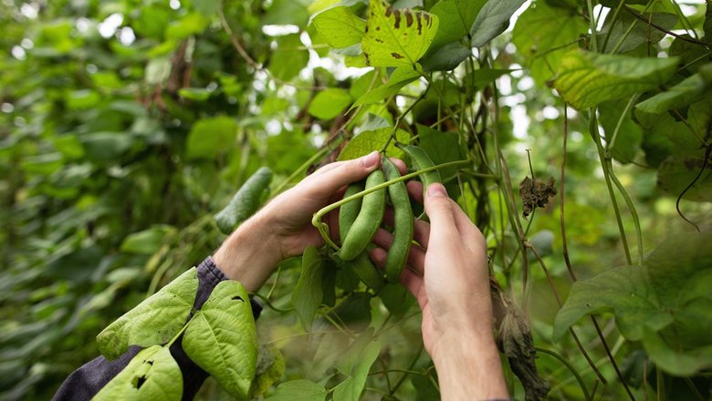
* **the wilted leaf at <151, 318> z distance from camera:** 0.60 m.
* **depth of the twisting stem at <364, 192>:** 0.61 m.
* **depth at point <114, 334>:** 0.60 m.
* **dist the twisting stem at <364, 192> to point <298, 203>:** 0.10 m.
* **camera-to-green bean pod at <398, 223> distance:** 0.62 m.
* **point <298, 203> depth estimate:** 0.69 m.
* **3D dist the wilted leaf at <151, 318> to the green bean pod at <398, 223>:** 0.24 m.
